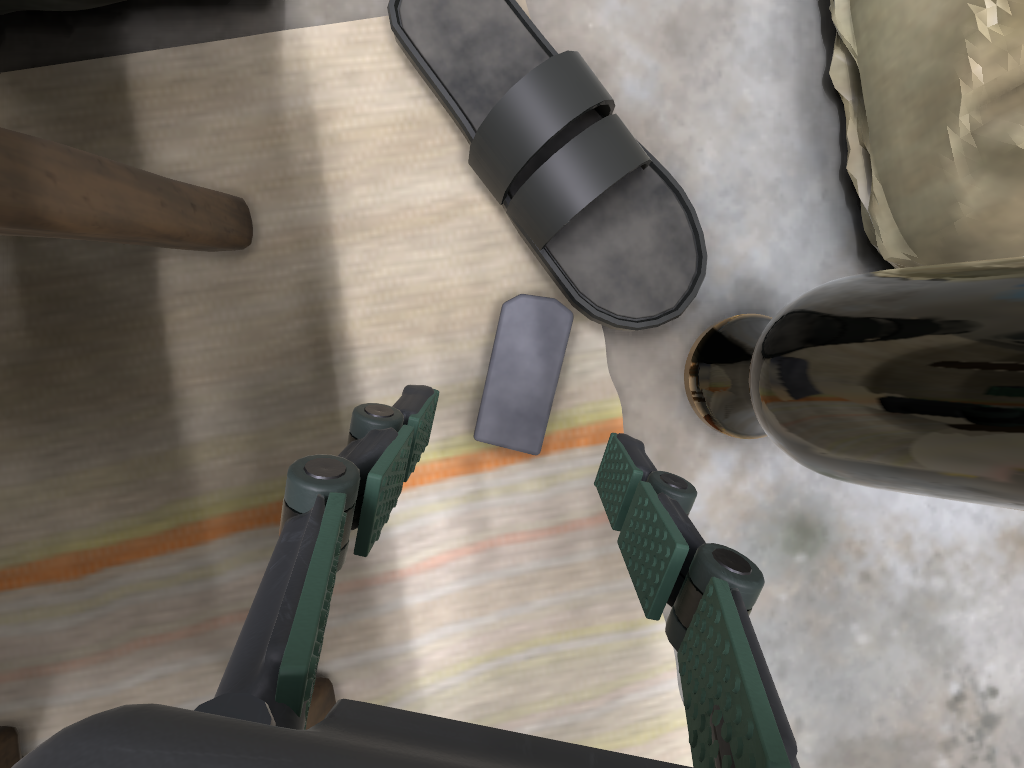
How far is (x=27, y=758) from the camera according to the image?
33 mm

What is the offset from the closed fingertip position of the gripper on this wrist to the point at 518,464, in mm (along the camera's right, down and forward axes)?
(1, 22, 115)

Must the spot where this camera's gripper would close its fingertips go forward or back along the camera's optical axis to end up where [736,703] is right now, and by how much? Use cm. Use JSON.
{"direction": "back", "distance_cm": 9.0}

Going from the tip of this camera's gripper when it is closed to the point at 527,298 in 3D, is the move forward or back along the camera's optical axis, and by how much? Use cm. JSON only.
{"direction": "forward", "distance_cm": 9.2}

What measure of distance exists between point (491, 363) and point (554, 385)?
0.038 metres

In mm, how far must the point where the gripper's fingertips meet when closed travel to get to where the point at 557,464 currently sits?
121

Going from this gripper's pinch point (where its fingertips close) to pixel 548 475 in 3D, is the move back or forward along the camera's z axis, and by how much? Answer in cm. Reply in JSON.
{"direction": "forward", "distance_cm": 11.6}

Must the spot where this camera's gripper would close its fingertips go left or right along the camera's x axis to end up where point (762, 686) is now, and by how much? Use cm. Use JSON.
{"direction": "right", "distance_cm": 4.0}

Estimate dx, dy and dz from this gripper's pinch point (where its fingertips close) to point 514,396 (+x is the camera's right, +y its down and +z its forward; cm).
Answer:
(-0.1, -2.0, 9.3)

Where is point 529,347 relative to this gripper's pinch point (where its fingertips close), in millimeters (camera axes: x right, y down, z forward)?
(7, -48, 93)

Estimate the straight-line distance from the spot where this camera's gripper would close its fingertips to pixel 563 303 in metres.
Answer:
0.140

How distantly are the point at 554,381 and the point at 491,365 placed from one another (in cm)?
3.7

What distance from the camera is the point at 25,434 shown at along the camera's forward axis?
0.267 m

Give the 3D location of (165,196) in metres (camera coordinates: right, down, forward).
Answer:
(-0.157, -0.085, 0.208)

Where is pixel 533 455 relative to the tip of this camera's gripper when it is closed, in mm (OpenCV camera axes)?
(11, 17, 115)

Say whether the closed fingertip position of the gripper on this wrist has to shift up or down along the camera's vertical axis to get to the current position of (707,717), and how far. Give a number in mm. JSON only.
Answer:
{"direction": "down", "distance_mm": 36}

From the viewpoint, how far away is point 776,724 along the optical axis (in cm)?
7.2

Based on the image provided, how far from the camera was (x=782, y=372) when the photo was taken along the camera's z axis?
0.185 m

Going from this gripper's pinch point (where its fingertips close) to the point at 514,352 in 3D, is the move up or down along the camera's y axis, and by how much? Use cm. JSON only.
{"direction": "up", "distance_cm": 4.5}

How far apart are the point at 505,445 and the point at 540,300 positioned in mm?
85
